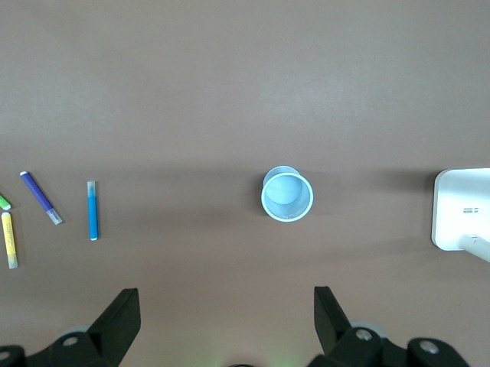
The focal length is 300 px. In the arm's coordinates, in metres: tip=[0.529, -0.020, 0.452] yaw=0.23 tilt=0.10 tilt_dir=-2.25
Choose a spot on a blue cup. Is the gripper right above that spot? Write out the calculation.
Blue cup: at (286, 191)
Spot straight below the gripper: (257, 174)
Error right in the image: about 0.060 m
Error up in the image: about -0.033 m
Image right, in the arm's axes = (cos(yaw), sin(yaw)) = (cos(0.23), sin(0.23)) = (0.974, 0.228)
Image up, in the arm's axes = (-sin(yaw), cos(yaw)) = (-0.228, 0.974)
Move = error right * image right + error up * image up = 0.060 * (0.974, 0.228) + (-0.033) * (-0.228, 0.974) = (0.066, -0.018) m
Target = tip + move = (0.529, -0.020) + (0.066, -0.018) = (0.595, -0.038) m
Length of the move = sqrt(0.066^2 + (-0.018)^2) = 0.068 m
Lined up (within 0.02 m)? 0.068 >= 0.02, so no
